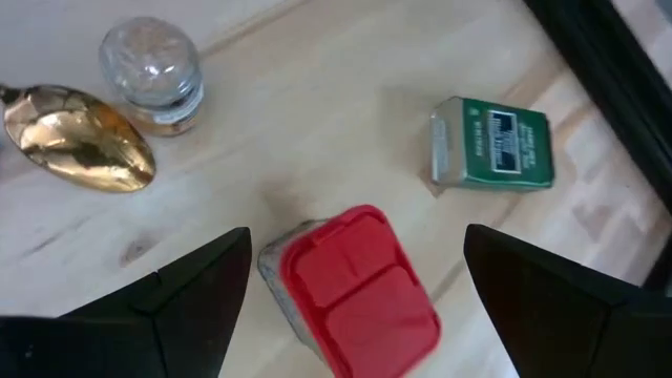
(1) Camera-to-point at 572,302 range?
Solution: 7.0 cm
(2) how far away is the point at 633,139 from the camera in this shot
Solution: 31.3 cm
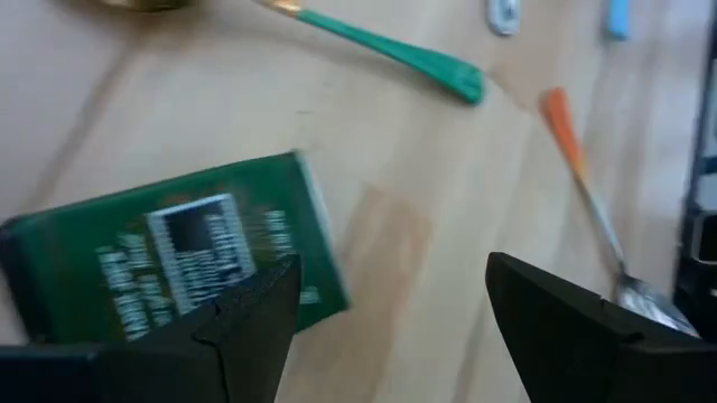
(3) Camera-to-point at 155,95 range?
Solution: 12.7 cm
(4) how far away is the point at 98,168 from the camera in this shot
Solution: 11.8 cm
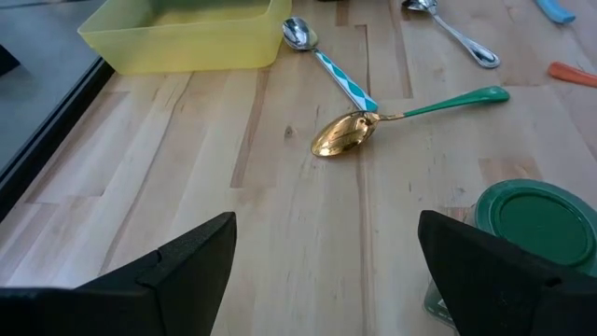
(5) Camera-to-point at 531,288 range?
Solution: 6.1 cm
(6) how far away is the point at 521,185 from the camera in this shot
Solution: 12.2 cm
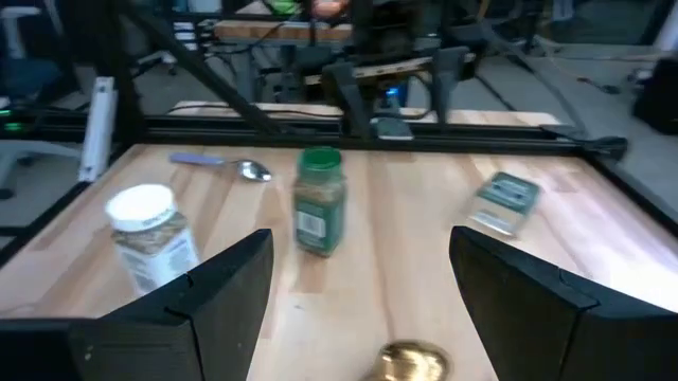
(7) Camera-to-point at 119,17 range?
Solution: 46.2 cm
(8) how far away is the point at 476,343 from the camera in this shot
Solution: 28.5 cm
